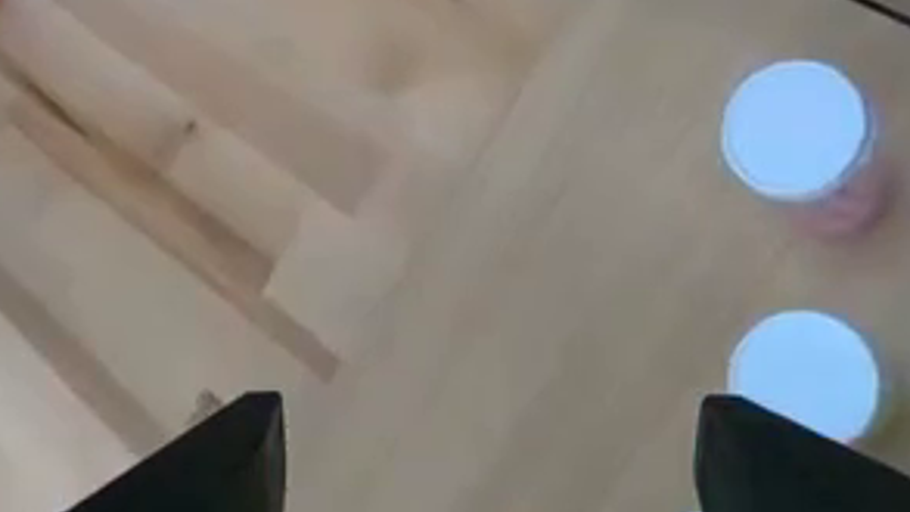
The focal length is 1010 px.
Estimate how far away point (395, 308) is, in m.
0.302
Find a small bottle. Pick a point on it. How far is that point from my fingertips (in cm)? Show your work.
Where the fingertips would meet: at (496, 436), depth: about 11.0 cm
Small bottle: at (799, 125), depth: about 19.0 cm
Forward = object depth - fingertip depth = 19.0 - 11.0 = 8.0 cm
Right of the fingertips: about 6.5 cm
Down from the fingertips: about -4.5 cm
Distance = sqrt(forward^2 + right^2 + down^2) = sqrt(8.0^2 + 6.5^2 + (-4.5)^2) = 11.2 cm
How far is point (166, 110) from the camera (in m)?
0.428
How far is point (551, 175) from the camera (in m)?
0.283
